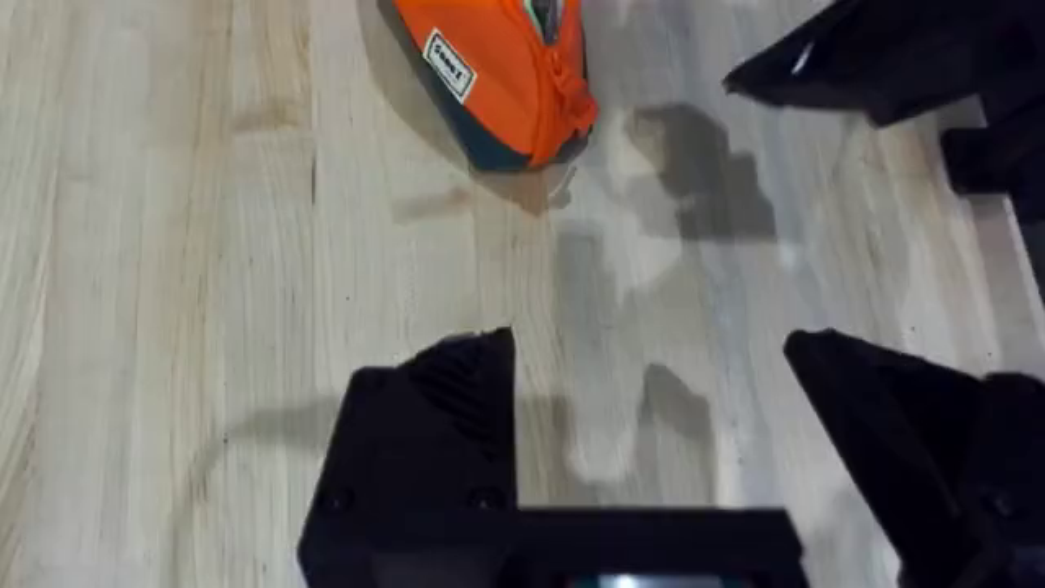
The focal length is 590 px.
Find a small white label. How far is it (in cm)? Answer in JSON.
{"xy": [459, 75], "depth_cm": 32.5}
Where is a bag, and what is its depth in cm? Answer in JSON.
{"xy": [502, 46], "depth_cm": 29.7}
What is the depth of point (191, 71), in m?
0.35
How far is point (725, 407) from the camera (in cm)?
34.0
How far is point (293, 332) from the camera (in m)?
0.32
